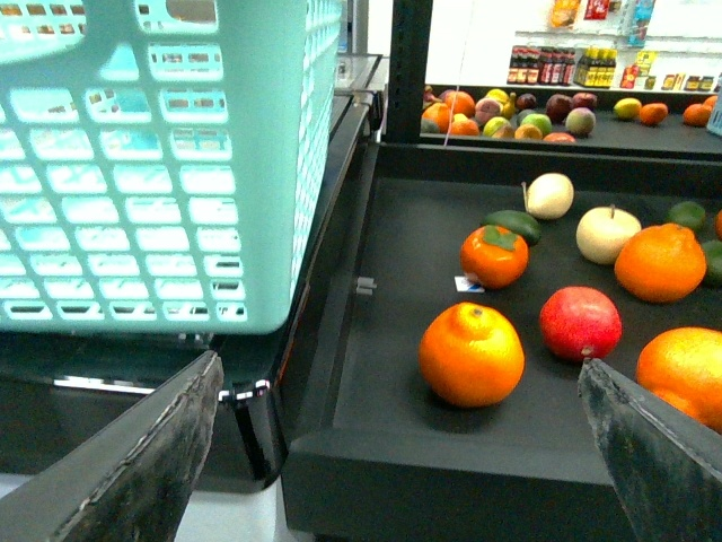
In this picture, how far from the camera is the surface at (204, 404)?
Close to 9.2 cm.
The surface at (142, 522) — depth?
Depth: 7.2 cm.
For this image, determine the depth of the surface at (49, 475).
Its depth is about 6.4 cm.
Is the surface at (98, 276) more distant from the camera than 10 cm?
Yes.
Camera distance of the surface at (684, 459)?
Somewhere near 7.2 cm.
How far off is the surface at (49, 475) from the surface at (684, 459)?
About 9.7 cm.
